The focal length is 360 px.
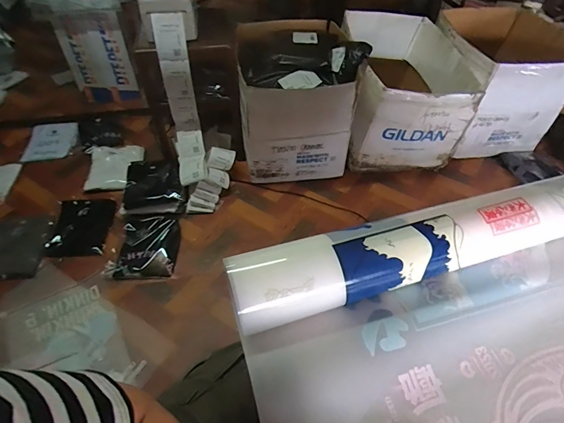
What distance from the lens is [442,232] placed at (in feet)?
1.572

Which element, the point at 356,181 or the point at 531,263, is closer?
the point at 531,263

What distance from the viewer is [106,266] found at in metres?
1.197

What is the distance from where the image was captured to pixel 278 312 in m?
0.449

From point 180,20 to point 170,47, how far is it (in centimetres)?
9.5

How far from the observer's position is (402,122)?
53.17 inches

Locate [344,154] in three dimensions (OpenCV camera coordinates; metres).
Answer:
(0.258, -0.232, 1.469)

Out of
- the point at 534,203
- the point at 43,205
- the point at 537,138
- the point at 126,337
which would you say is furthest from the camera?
the point at 537,138

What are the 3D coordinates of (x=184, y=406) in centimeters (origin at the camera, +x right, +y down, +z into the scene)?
(-14.0, 28.0, 51.6)

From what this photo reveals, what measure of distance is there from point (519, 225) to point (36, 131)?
67.94 inches

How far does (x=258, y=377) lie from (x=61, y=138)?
1.522 m

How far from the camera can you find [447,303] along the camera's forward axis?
1.571 ft

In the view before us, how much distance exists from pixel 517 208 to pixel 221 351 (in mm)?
517

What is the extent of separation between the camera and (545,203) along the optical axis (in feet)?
1.673

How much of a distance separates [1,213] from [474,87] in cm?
179.2

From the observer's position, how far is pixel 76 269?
119.1 centimetres

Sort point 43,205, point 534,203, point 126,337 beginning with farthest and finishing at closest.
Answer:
1. point 43,205
2. point 126,337
3. point 534,203

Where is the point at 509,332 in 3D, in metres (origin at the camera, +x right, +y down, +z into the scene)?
(0.297, 0.158, 0.467)

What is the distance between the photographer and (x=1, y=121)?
1422 millimetres

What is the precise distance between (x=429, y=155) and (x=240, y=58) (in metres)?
0.859

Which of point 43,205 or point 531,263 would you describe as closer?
point 531,263

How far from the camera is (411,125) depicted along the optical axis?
1.362m

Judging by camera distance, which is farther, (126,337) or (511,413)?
(126,337)
